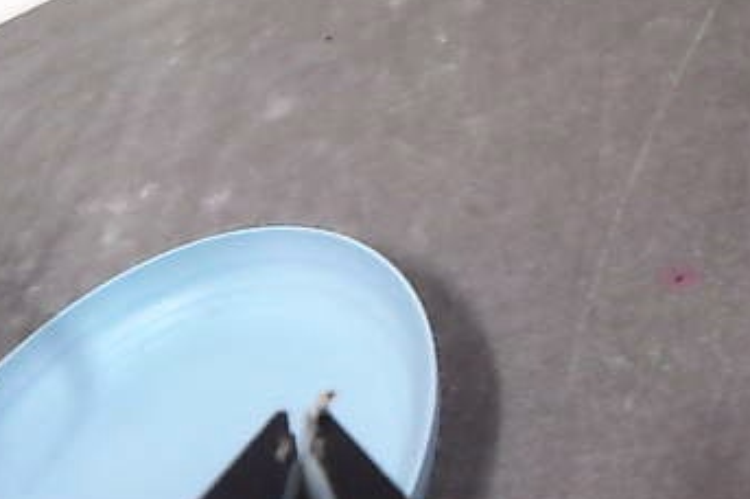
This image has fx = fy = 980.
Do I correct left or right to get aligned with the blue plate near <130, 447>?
Should be left.
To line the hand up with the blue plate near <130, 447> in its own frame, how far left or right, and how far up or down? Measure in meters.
Shift 0.058 meters left and 0.114 meters down.
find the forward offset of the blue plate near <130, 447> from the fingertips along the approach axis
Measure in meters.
0.174 meters from the fingertips.
